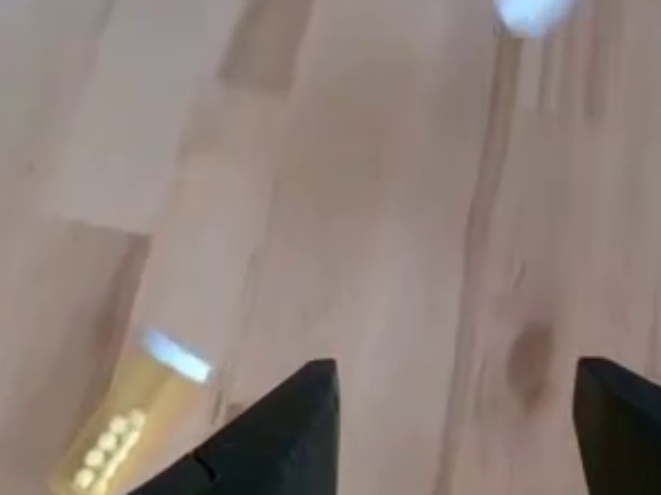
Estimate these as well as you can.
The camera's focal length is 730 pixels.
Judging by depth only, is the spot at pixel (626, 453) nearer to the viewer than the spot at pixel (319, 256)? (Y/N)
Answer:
Y.
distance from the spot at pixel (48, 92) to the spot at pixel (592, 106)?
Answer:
My estimate is 0.228 m.
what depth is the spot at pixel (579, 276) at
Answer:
Close to 0.286 m.
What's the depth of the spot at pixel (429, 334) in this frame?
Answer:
About 0.281 m from the camera.
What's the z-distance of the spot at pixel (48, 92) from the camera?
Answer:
About 0.309 m.
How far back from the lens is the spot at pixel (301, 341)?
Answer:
The spot at pixel (301, 341) sits about 0.281 m away.
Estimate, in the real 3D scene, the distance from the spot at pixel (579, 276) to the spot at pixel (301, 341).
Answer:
Straight line: 0.114 m.
